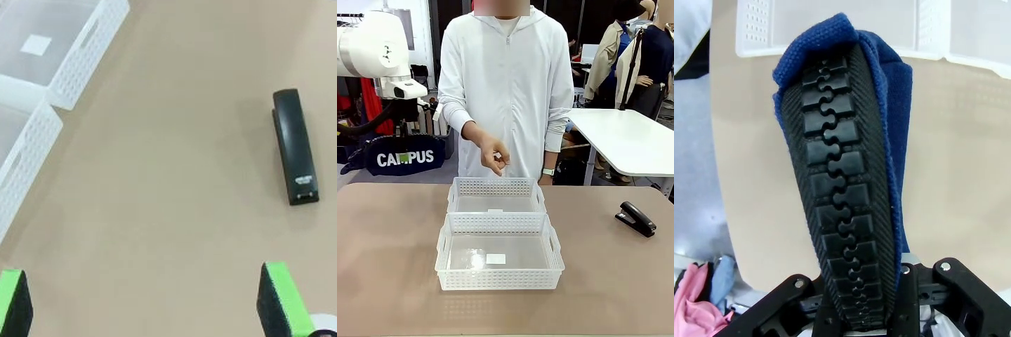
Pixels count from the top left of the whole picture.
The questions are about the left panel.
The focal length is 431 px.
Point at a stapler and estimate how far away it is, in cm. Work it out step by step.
Position in the image: (294, 147)
Edge pixels: (283, 89), (305, 203)
Size in the image = √((305 − 283)² + (203 − 89)²) = 116 px
Actual size ≈ 12.2 cm
Depth = focal length × actual size / size in the image = 431 × 12.2 / 116 = 45.3 cm
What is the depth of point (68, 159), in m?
0.562
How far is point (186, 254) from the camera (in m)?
0.458
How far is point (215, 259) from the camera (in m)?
0.446
